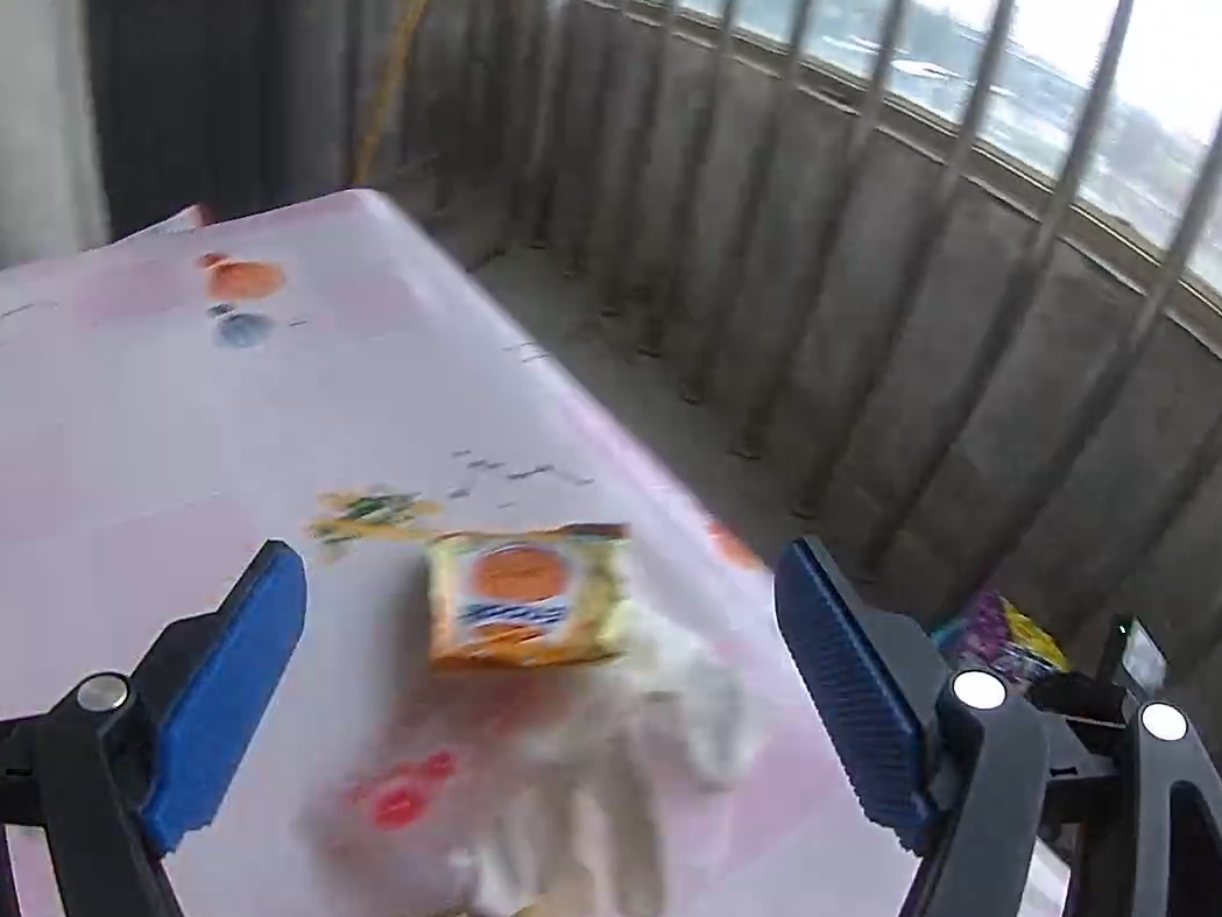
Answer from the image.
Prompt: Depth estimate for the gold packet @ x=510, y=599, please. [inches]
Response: approx. 11.5 inches

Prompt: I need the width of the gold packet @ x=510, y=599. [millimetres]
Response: approx. 82 millimetres

